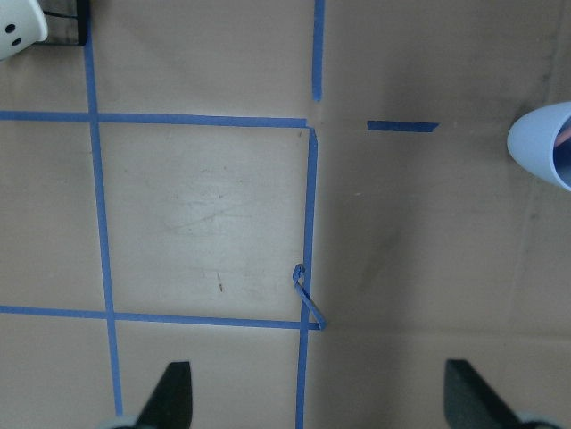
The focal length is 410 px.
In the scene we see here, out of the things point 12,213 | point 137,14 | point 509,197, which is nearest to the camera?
point 137,14

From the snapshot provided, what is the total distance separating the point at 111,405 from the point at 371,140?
47.5 centimetres

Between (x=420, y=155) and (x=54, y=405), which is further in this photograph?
(x=54, y=405)

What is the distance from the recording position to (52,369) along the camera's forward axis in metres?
0.536

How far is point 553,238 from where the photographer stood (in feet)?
1.501

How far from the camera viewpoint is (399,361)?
1.663 ft

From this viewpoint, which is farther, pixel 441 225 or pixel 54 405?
pixel 54 405

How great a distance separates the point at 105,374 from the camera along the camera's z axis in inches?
21.02

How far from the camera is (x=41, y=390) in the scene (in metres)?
0.545

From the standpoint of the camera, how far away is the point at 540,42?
1.337ft

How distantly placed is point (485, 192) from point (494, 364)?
0.216 m

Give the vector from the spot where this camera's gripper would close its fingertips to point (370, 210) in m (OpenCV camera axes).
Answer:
(0.079, -0.062, 0.300)

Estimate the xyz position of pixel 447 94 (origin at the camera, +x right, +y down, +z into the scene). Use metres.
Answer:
(0.163, -0.123, 0.425)

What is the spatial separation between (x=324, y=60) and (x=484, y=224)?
0.821 feet

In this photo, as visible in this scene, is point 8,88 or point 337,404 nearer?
point 8,88

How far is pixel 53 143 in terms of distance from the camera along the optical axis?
45.9cm

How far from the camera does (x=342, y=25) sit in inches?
16.27

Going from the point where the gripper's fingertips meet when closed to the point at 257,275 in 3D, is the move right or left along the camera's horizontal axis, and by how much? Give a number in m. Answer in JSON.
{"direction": "left", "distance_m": 0.050}

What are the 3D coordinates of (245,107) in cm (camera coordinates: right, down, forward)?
(-4.6, -11.3, 43.9)

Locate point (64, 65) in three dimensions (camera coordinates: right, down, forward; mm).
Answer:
(-239, -157, 437)

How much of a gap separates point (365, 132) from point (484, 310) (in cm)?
25.3

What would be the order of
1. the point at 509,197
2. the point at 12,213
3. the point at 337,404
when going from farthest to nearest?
the point at 337,404 → the point at 12,213 → the point at 509,197

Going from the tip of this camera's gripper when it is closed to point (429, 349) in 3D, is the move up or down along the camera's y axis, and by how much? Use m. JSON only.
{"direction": "down", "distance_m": 0.106}

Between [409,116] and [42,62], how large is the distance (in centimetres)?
39.4

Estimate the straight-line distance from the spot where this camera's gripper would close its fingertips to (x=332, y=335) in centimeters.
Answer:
35.6

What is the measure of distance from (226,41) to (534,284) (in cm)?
43.5

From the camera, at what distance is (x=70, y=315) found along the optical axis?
0.514m
